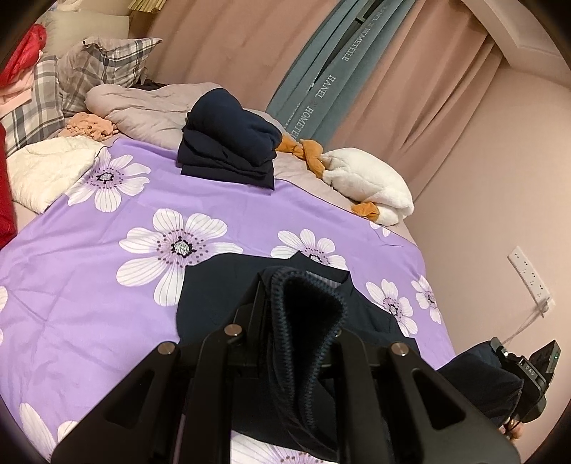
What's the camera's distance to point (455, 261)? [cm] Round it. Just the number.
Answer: 102
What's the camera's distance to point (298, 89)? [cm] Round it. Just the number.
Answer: 108
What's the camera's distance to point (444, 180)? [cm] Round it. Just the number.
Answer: 126
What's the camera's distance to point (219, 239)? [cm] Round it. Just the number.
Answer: 45
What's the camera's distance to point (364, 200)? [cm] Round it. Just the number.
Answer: 86
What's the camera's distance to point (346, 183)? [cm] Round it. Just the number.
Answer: 84
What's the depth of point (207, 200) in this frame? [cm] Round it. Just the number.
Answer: 52
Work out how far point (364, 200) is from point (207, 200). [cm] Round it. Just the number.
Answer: 62
